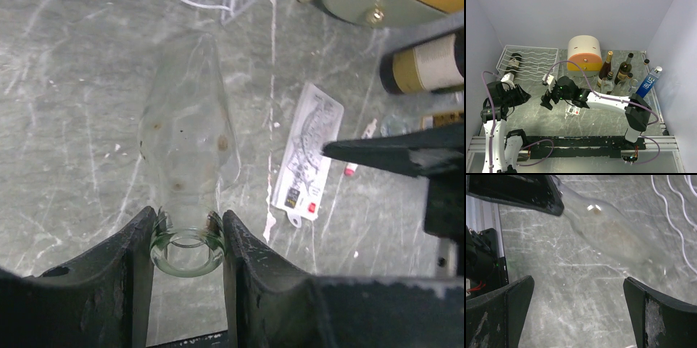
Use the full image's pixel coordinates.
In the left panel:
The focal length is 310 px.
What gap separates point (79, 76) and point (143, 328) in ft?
0.838

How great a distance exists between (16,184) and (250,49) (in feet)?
0.977

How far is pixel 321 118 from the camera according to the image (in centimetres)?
44.9

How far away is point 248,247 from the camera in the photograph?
0.095 meters

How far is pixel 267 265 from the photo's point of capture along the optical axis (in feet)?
0.267

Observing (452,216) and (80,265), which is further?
(452,216)

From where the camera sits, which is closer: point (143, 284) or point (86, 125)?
point (143, 284)

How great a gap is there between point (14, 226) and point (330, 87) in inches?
16.85

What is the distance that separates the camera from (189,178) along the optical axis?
0.498 feet

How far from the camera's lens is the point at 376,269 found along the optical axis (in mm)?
521

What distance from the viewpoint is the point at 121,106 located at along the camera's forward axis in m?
0.307

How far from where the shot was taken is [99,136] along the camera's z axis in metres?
0.297

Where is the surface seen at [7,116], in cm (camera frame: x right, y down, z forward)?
(-19.6, -5.1, 25.5)

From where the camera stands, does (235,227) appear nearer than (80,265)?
No

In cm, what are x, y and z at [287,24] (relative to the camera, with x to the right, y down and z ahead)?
(7.2, -19.7, 42.1)

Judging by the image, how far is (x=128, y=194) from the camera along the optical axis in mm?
312

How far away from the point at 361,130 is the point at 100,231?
15.92 inches
